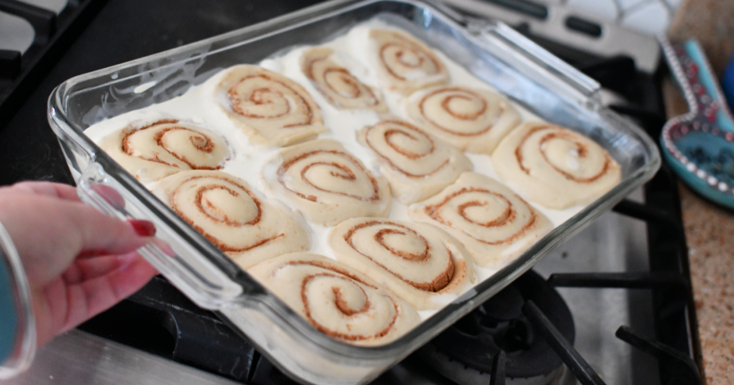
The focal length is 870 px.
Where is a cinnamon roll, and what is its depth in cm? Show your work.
Location: (337, 298)
Opposite edges: (257, 264), (408, 329)
Span in pixels = √((408 - 257)² + (329 - 264)²) = 164 px
Real span ≈ 9.2 cm
Distance from the camera = focal length × real span / span in pixels = 870 × 9.2 / 164 = 48.8 cm
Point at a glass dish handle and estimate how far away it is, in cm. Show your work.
Location: (156, 250)
Opposite edges: (81, 175), (227, 302)
Span in pixels = √((227 - 81)² + (302 - 175)²) = 194 px
Real span ≈ 10.2 cm
Distance from the camera = focal length × real span / span in pixels = 870 × 10.2 / 194 = 45.7 cm
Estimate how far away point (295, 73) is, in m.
0.657
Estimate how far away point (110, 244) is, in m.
0.445
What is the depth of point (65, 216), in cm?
42.9
